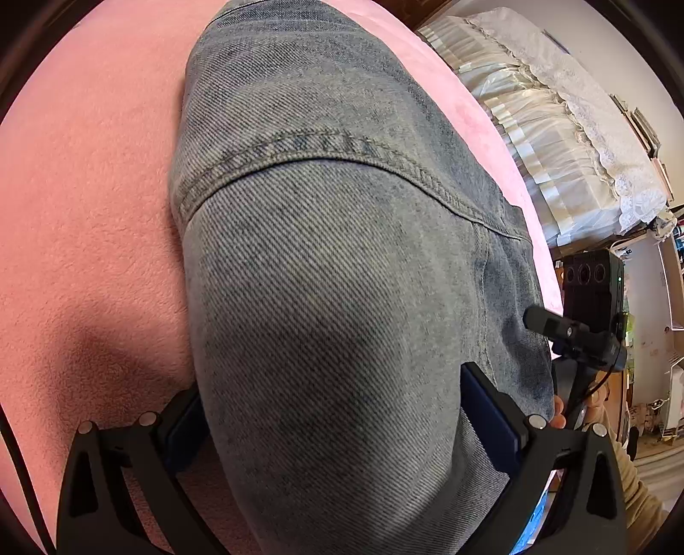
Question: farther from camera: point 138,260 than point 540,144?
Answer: No

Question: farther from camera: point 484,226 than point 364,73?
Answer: Yes

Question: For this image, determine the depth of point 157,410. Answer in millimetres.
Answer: ~72 mm

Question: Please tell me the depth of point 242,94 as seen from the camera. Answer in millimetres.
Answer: ~61 mm

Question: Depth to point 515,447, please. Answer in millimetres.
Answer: ~54 mm

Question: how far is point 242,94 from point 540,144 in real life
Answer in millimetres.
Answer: ~1179 mm

